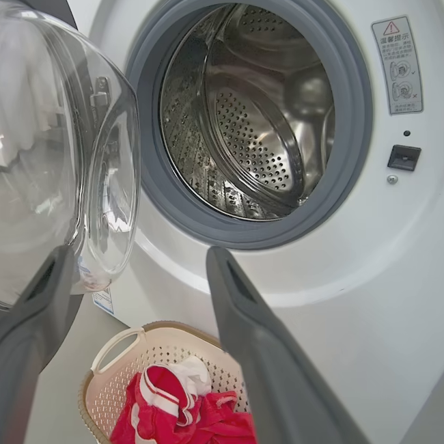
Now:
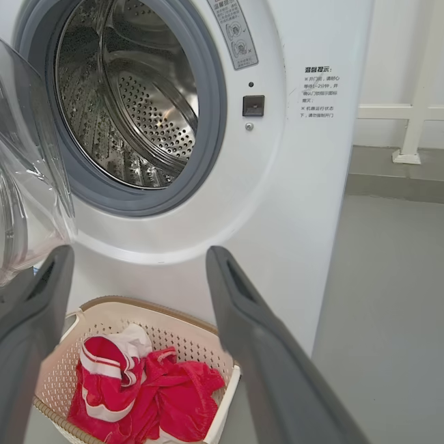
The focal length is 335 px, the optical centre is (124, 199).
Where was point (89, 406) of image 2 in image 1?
[138, 437]
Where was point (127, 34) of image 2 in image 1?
[237, 49]
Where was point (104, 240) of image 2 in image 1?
[179, 261]
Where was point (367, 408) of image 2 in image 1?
out of view
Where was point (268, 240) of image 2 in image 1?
[383, 310]
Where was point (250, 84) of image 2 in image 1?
[406, 133]
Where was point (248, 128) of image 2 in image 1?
[391, 180]
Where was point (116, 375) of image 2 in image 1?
[173, 412]
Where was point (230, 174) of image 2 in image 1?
[352, 227]
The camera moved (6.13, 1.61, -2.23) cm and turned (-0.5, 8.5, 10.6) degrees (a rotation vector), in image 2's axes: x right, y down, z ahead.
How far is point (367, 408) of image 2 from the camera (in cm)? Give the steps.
In image 1: out of view, so can't triangulate
Estimated depth ≈ 47.5 cm
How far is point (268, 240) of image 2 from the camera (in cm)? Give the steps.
In image 1: (383, 310)
Lens distortion: too large to triangulate
Estimated depth ≈ 39.7 cm
